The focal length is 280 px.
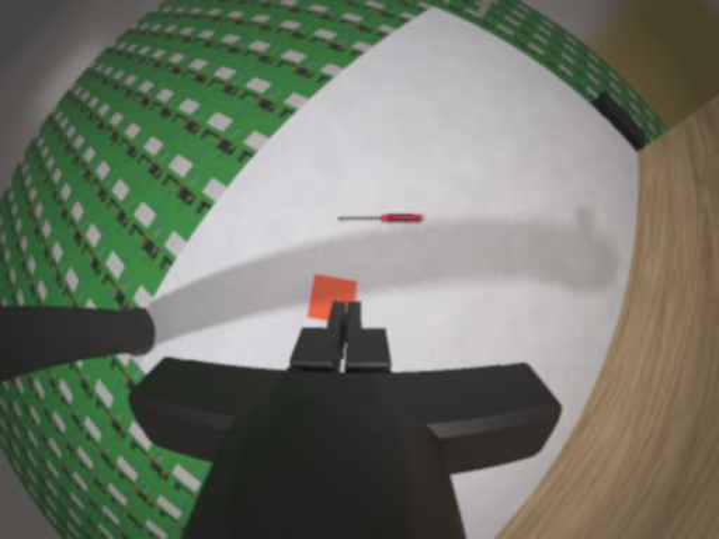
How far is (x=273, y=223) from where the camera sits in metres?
0.437

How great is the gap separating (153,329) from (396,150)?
1.767ft

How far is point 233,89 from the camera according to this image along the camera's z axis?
1.546 meters

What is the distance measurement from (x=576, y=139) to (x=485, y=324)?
1.840 ft

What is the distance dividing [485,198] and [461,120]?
183mm

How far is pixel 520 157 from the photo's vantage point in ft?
1.595

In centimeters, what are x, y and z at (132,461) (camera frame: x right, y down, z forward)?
(-146.5, 123.8, 107.4)

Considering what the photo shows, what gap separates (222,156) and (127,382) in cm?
149.8

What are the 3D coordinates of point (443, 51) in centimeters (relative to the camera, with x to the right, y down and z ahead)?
(21.2, -55.5, 53.8)

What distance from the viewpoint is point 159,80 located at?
5.157 feet

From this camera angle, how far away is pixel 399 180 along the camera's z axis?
460mm

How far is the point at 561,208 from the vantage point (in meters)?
0.471

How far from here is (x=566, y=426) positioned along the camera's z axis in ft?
1.286

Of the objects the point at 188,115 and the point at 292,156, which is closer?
the point at 292,156

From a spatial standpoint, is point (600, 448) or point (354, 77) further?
point (354, 77)

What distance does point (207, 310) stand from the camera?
0.407 metres

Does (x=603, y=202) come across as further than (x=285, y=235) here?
Yes
